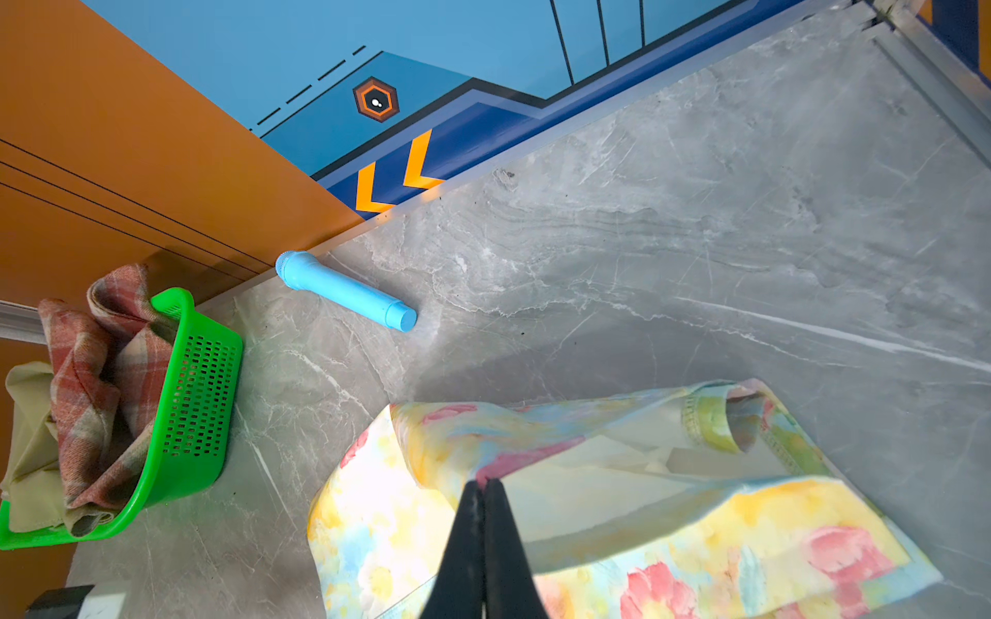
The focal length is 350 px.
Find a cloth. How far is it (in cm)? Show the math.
Position in the image: (108, 349)
Edge pixels: (101, 278), (128, 499)
Size in the image = sqrt((128 - 101)^2 + (499 - 278)^2) = 223 px
Real size ≈ 27.3 cm
Distance = focal length * real size / size in the image = 350 * 27.3 / 223 = 42.8 cm
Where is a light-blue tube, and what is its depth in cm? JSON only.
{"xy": [301, 269], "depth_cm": 44.0}
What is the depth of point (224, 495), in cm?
43.2
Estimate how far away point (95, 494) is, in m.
0.34
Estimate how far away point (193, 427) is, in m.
0.41
